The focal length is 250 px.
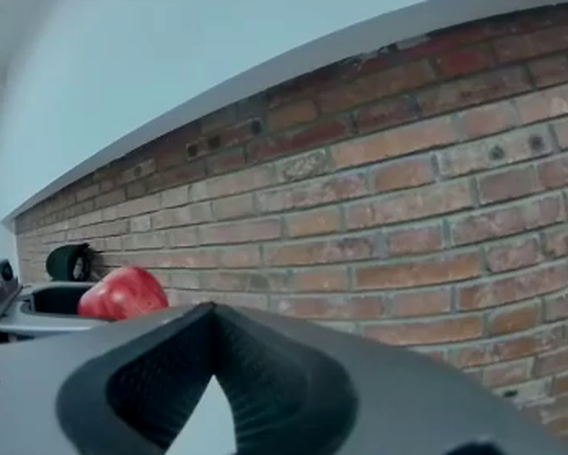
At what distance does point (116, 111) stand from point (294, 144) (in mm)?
461

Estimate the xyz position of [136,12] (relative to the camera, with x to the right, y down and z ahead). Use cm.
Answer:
(-37.8, -58.3, 43.3)

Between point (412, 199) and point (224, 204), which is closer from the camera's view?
point (412, 199)

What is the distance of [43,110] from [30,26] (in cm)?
130.5

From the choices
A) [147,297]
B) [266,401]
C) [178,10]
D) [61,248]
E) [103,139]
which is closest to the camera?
[266,401]

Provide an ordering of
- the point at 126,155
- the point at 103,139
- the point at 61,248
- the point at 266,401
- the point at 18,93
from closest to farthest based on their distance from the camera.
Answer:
the point at 266,401
the point at 103,139
the point at 126,155
the point at 61,248
the point at 18,93

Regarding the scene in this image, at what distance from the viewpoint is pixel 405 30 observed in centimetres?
32.0

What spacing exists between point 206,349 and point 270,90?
0.521 meters

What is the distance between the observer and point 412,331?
0.449 m

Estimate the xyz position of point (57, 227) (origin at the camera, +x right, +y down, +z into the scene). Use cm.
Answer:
(-111.9, 4.3, 92.7)

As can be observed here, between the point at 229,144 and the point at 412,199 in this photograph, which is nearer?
the point at 412,199

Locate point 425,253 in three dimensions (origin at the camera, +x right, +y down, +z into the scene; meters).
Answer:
(0.250, 0.051, 0.430)

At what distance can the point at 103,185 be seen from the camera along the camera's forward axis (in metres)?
0.738

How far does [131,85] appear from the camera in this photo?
460mm

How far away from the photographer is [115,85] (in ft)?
1.583

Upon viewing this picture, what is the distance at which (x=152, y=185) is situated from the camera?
64.5 cm

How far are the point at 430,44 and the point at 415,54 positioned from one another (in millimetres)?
36

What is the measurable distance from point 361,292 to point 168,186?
0.537m

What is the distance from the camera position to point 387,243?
1.482 ft

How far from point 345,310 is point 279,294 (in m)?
0.138

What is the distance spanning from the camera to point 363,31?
1.025ft

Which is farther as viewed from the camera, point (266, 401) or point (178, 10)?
point (178, 10)

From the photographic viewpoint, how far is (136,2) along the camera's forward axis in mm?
429
